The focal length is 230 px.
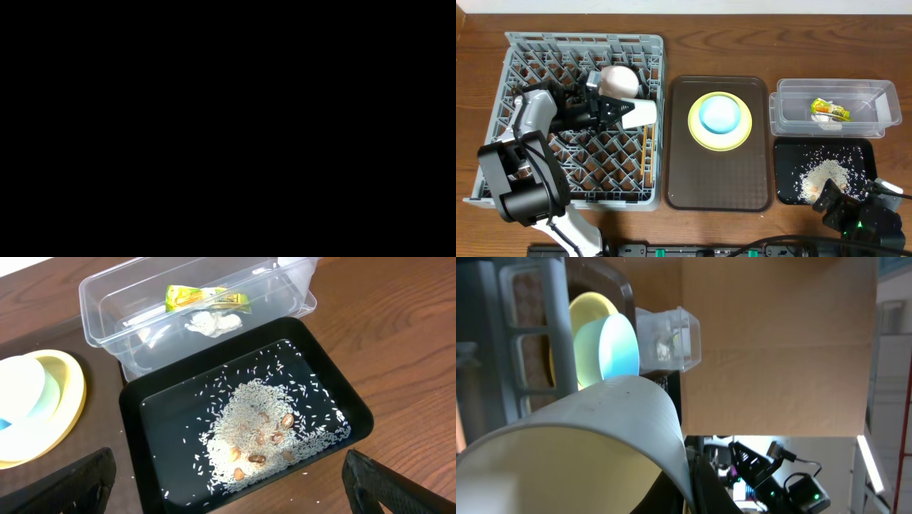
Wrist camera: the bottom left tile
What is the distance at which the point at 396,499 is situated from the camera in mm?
66

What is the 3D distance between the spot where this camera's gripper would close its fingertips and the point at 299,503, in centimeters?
20.6

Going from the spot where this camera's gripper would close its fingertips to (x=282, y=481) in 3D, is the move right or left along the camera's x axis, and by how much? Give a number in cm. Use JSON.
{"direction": "right", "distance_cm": 6.7}

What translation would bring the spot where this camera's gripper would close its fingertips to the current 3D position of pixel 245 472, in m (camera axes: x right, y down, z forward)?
(0.024, 0.070, 0.180)

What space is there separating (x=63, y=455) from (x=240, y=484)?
24.4 centimetres

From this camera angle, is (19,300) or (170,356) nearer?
(170,356)

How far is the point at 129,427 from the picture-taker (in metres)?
0.30

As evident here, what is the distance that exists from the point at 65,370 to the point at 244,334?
0.945 feet

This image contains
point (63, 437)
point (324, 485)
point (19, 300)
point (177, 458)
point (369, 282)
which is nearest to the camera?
point (324, 485)

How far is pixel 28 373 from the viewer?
1.065ft

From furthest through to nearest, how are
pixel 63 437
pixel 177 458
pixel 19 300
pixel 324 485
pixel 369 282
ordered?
pixel 19 300, pixel 369 282, pixel 63 437, pixel 177 458, pixel 324 485

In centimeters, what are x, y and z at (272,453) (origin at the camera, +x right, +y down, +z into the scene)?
(5.7, 8.3, 28.0)

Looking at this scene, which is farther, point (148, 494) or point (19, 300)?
point (19, 300)

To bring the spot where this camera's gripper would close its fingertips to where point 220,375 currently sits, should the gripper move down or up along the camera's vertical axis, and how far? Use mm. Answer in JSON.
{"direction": "up", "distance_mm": 47}

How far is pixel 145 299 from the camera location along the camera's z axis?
1.214ft

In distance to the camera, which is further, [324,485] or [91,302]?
[91,302]

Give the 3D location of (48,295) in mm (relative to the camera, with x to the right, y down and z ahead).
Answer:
(-367, -183, 473)

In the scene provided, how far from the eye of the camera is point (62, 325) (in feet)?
1.40

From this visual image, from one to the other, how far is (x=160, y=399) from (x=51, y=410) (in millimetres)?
163

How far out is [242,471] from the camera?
276 mm

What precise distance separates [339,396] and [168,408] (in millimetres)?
226

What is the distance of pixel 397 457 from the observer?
0.860 feet

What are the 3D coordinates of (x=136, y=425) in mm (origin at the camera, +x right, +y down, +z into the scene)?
(-120, 55, 309)

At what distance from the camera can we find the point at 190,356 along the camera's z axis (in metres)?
0.32

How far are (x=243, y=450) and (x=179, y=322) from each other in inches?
7.20

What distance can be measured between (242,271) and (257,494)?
0.36m

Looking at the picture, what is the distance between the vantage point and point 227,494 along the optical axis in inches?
10.57
